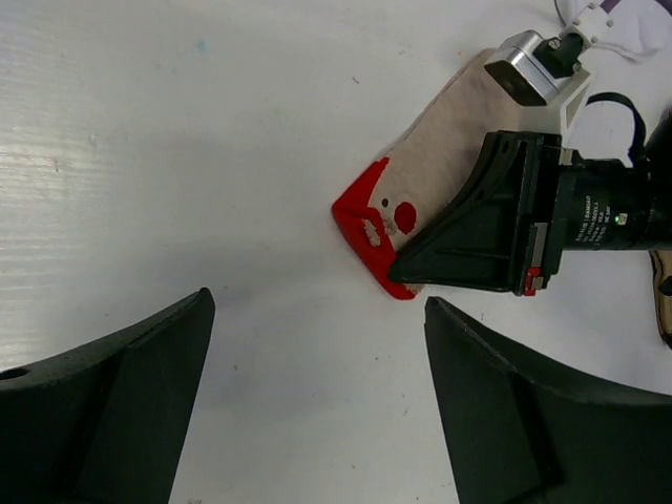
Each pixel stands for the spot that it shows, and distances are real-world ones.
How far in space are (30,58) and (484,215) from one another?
26.1cm

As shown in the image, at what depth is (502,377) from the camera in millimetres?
81

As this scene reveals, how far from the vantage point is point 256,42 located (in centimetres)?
24.9

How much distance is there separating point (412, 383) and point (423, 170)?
0.558ft

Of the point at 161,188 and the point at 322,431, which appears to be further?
the point at 322,431

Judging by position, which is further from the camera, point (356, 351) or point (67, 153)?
point (356, 351)

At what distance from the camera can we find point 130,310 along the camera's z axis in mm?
225

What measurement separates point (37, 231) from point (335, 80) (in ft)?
0.649

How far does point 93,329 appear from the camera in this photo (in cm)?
21.7

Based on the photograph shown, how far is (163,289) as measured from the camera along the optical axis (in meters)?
0.233

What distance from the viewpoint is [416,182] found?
317mm

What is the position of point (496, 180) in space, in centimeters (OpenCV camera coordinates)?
(10.0, -4.6, 25.3)

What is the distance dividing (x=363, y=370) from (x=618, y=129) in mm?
407

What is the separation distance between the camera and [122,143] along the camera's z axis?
217mm

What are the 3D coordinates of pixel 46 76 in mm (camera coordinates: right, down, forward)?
(-141, -88, 199)

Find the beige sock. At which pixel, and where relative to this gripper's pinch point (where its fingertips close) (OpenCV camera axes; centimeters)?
(441, 137), offset (9.2, -11.2, 17.9)

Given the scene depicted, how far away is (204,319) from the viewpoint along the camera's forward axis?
0.460 ft

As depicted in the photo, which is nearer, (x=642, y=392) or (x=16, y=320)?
(x=642, y=392)
